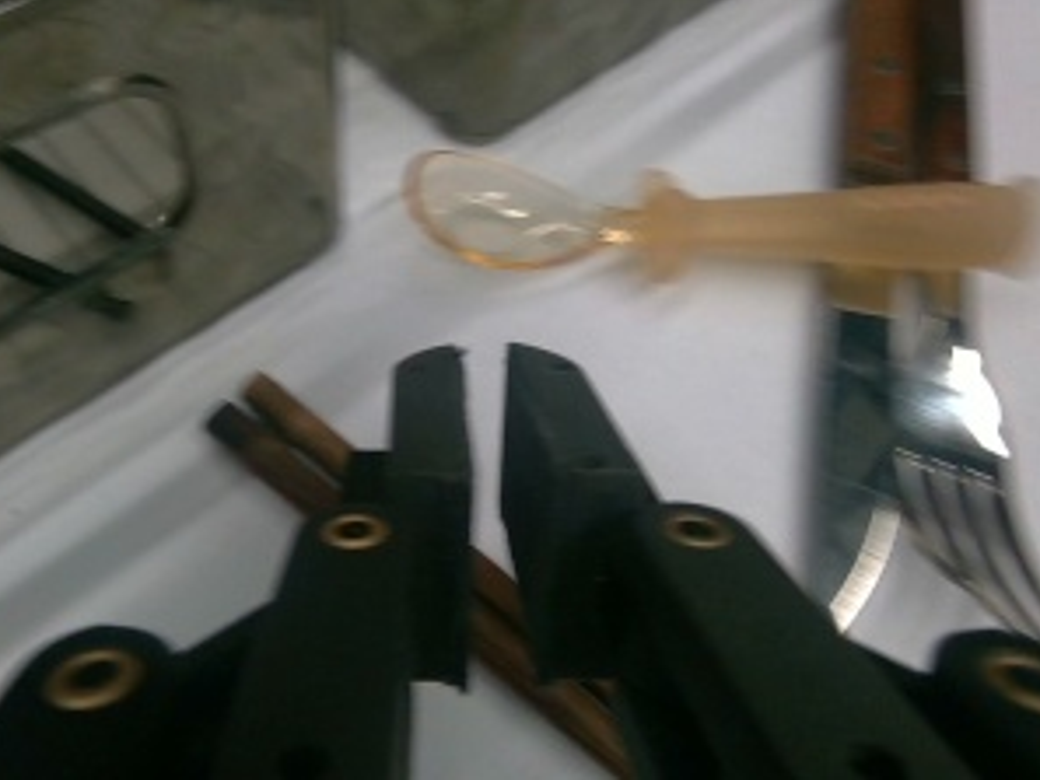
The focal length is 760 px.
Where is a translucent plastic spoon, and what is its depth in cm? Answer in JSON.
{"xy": [512, 222], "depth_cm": 16.7}
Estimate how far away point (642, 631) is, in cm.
6.7
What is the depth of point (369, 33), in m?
0.182
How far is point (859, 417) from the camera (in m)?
0.146
